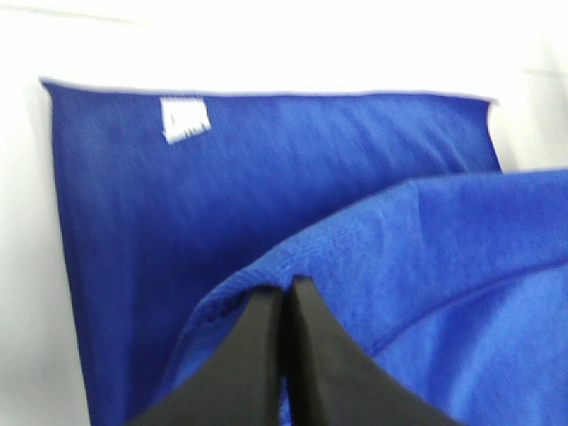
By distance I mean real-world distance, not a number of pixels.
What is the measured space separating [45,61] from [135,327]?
0.494 feet

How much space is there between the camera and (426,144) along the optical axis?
0.348 metres

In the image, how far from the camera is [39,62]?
0.239m

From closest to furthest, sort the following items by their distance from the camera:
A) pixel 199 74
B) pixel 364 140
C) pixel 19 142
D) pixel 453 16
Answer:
pixel 19 142, pixel 199 74, pixel 364 140, pixel 453 16

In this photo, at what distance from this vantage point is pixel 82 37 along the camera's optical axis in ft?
0.829

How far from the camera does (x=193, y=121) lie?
265 millimetres

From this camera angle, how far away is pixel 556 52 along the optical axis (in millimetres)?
474

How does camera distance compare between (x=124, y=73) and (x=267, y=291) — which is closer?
(x=267, y=291)

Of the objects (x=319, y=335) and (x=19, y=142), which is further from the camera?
(x=19, y=142)

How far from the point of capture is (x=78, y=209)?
0.226 m

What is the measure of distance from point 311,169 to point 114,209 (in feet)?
0.415

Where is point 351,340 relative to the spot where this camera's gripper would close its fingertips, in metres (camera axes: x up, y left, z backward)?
(0.003, -0.014, 0.035)

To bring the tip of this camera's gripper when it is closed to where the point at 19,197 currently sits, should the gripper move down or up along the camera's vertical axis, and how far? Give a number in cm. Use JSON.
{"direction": "up", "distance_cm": 3.0}

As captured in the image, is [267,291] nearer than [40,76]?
Yes

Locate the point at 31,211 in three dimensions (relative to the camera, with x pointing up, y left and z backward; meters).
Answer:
(-0.009, 0.124, -0.218)

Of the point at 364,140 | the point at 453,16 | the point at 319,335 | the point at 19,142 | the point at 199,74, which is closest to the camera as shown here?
the point at 319,335

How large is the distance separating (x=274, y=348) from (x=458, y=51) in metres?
0.384

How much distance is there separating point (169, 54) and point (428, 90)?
0.213m

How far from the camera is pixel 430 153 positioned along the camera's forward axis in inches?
13.67

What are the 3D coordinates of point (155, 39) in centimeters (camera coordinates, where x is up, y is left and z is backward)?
(9.5, 7.8, -27.0)

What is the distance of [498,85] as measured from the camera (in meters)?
0.412

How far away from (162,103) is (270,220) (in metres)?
0.095

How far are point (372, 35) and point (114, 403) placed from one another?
1.014 feet

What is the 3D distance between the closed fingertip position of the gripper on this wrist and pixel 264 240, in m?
0.144

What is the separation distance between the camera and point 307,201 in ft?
0.934

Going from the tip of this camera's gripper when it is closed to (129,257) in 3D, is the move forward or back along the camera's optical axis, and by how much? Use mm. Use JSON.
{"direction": "forward", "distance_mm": 108}

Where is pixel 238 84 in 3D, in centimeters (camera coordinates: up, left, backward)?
(7.1, 2.9, -28.7)
